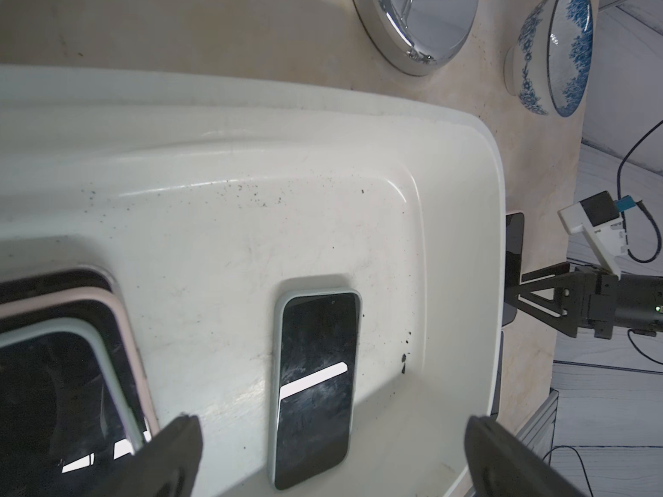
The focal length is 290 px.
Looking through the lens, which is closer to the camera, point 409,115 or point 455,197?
point 409,115

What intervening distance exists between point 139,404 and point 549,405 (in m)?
0.814

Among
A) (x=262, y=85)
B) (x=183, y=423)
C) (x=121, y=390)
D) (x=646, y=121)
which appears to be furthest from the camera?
(x=646, y=121)

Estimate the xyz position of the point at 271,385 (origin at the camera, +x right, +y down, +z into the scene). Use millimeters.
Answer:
(-44, 95, 209)

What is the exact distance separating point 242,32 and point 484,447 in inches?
8.41

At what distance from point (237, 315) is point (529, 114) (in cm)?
43.9

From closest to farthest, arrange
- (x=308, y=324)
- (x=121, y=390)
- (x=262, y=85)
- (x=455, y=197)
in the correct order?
(x=262, y=85)
(x=121, y=390)
(x=308, y=324)
(x=455, y=197)

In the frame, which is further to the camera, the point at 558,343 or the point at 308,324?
the point at 558,343

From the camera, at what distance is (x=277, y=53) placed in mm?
184

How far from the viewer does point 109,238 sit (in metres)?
0.142

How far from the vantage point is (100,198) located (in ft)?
0.451

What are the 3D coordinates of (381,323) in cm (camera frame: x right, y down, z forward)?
(4.7, 6.8, 27.4)

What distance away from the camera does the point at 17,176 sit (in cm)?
12.0

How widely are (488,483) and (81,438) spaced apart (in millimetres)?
159

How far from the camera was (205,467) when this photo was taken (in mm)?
185

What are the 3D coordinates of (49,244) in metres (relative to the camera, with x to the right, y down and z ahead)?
(-0.129, -0.002, 0.129)

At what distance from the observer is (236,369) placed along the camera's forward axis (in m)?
0.191

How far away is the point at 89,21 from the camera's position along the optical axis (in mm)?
131

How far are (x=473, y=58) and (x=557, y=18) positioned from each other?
111mm

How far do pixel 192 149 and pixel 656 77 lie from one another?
0.706m

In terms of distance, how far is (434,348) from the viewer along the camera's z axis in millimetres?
292

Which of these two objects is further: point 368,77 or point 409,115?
point 368,77

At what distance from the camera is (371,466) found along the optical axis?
0.252m
